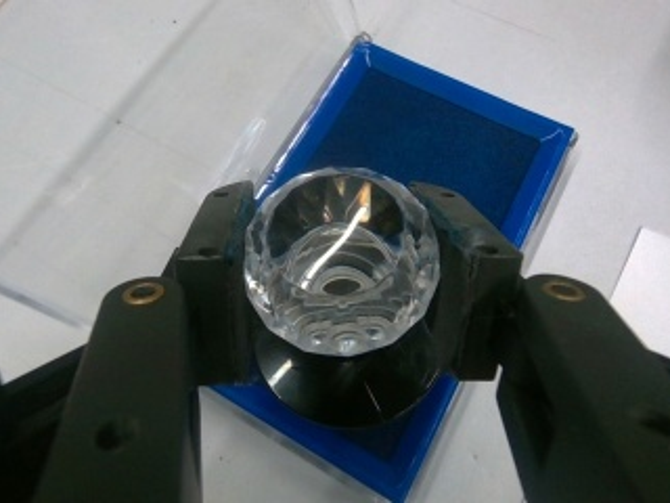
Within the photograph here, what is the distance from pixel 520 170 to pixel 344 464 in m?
0.108

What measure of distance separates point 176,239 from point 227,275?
9.0cm

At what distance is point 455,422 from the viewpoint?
0.142 m

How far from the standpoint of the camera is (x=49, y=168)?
0.169m

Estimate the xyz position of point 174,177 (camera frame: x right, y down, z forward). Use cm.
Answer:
(-6.1, -2.8, 16.9)

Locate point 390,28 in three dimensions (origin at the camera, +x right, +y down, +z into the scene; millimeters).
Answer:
(23, -94, 193)

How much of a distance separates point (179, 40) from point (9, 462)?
179 mm

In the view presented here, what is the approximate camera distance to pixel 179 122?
17.7 centimetres

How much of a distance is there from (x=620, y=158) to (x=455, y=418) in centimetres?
11.5

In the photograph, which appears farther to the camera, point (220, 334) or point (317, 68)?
point (317, 68)

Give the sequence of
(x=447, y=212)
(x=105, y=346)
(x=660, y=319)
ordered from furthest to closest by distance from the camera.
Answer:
(x=660, y=319) > (x=447, y=212) > (x=105, y=346)

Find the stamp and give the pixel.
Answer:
(340, 275)

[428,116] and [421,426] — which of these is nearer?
[421,426]

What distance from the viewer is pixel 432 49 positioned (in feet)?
0.622

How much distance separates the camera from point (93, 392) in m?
0.055

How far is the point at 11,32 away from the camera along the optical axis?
0.191 m

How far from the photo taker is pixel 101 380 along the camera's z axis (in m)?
0.057

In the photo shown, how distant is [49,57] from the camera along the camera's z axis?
0.613ft
